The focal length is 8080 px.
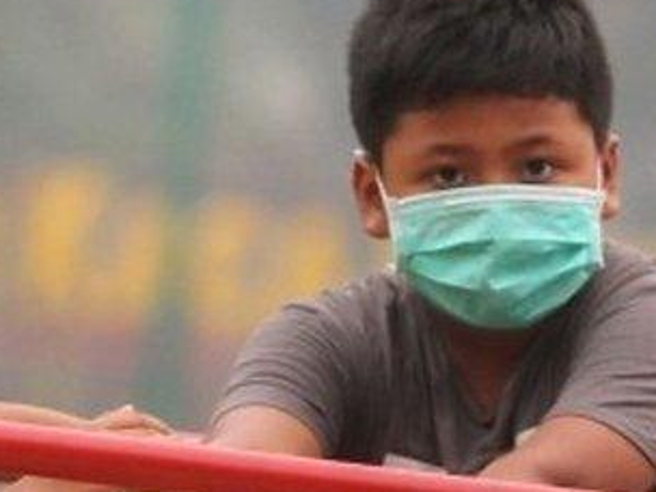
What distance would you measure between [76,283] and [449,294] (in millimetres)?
34966

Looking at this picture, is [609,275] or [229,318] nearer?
[609,275]

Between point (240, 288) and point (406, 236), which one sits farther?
point (240, 288)

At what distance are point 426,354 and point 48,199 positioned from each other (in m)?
35.1

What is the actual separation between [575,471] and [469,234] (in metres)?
0.29

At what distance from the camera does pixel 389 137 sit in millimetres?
6406

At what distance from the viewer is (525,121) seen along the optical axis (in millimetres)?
6279

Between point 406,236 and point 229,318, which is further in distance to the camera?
point 229,318

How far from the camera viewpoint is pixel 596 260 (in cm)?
628

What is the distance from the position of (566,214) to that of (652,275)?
0.66ft

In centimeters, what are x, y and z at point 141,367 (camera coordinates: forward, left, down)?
(3952, 91, 60)

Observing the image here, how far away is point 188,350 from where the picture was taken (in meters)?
39.6

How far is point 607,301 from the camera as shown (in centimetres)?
631

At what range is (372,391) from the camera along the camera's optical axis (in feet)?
22.0

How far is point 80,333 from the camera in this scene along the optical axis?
41.4 meters

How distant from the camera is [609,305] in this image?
6298 mm

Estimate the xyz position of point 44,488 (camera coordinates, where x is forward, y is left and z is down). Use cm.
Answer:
(525, 18, 16)

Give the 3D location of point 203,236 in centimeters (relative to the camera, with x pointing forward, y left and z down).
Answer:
(4128, 63, -5)

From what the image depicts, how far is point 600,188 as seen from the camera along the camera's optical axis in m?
6.39

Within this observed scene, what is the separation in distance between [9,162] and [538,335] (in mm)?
36857

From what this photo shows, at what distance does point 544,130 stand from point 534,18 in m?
0.28
